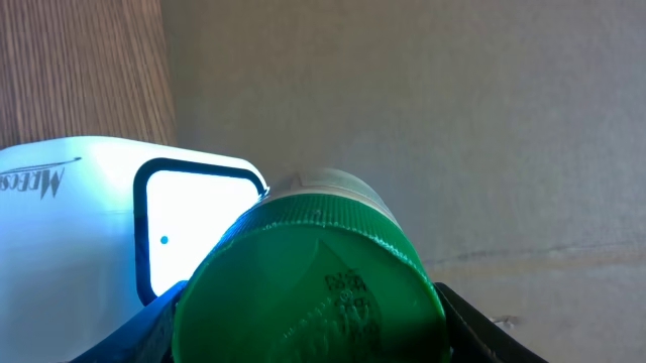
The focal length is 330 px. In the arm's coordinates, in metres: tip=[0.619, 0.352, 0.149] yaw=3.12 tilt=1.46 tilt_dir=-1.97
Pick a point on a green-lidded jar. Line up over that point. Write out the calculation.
Green-lidded jar: pixel (310, 291)
Where the gripper would land: (43, 331)
Error right in the picture: about -0.025 m (as if seen from straight overhead; perspective puts the point's pixel right of the landing spot)
Error up in the picture: about -0.009 m (as if seen from straight overhead; perspective puts the point's pixel above the landing spot)
Picture right, in the arm's axes = (cos(yaw), sin(yaw)) = (cos(3.12), sin(3.12)) = (-1.000, 0.022)
Picture up, in the arm's axes = (-sin(yaw), cos(yaw)) = (-0.022, -1.000)
Move = error right * picture right + error up * picture up = -0.025 * (-1.000, 0.022) + (-0.009) * (-0.022, -1.000) = (0.025, 0.008) m
Goal = tip + move = (0.619, 0.352) + (0.025, 0.008) = (0.644, 0.360) m
Distance to move = sqrt(0.025^2 + 0.008^2) = 0.026 m
Lined up already (within 0.02 m)? 0.026 >= 0.02, so no
